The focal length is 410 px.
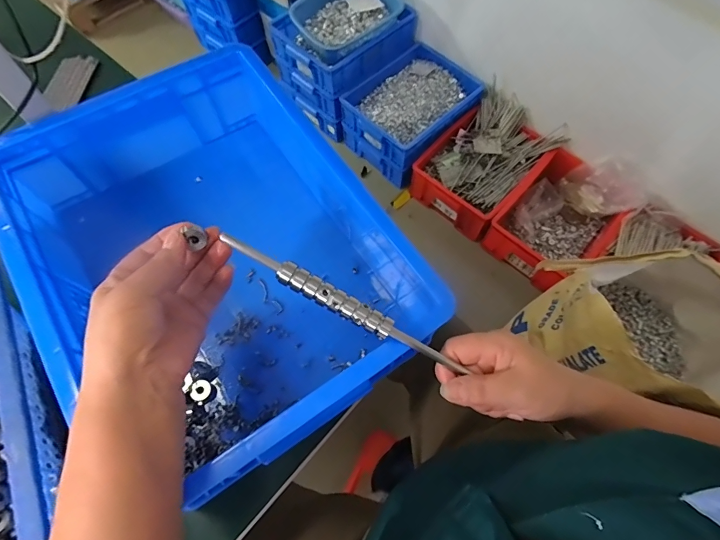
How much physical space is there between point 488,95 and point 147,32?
5.423 feet

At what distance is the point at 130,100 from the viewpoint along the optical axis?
46.5 centimetres

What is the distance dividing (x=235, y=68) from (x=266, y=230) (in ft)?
0.622

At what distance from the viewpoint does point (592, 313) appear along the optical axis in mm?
668

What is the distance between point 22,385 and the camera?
1.083ft

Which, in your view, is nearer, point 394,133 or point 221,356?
point 221,356

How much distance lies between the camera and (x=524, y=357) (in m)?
0.315

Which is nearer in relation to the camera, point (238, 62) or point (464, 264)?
point (238, 62)

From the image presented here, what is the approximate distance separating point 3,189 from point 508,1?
136.8 centimetres

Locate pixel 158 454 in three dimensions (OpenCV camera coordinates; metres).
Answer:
(-0.126, 0.116, 0.258)

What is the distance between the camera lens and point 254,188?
0.517 m

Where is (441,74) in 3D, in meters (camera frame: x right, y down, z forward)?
(0.304, -0.717, 1.504)

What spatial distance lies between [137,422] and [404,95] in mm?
1408

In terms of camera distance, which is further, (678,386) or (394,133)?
(394,133)

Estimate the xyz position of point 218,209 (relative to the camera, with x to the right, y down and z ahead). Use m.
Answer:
(-0.174, -0.075, 0.517)

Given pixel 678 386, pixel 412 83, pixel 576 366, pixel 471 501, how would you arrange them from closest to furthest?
pixel 471 501, pixel 678 386, pixel 576 366, pixel 412 83

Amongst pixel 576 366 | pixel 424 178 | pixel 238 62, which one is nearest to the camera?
pixel 238 62

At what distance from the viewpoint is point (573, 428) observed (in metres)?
0.334

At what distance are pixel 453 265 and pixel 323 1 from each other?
1.026 meters

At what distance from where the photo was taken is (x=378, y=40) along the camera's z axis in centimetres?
143.2

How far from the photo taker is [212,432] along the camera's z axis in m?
0.398

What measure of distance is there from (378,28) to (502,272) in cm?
94.6

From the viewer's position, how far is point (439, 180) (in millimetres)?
1347
